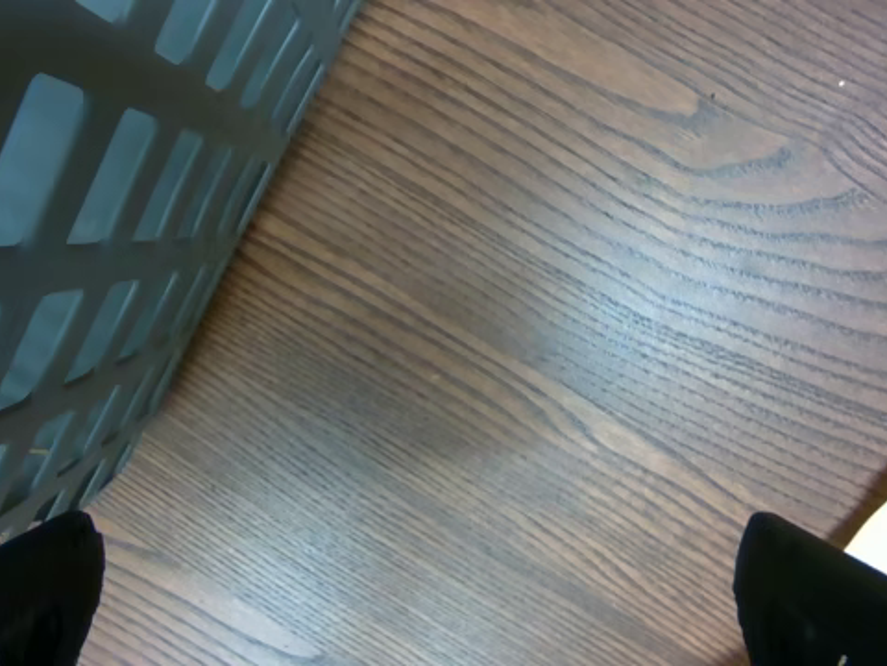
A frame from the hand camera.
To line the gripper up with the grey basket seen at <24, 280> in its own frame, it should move 63 millimeters left and 37 millimeters up.
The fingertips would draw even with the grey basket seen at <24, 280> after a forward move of 21 millimeters.
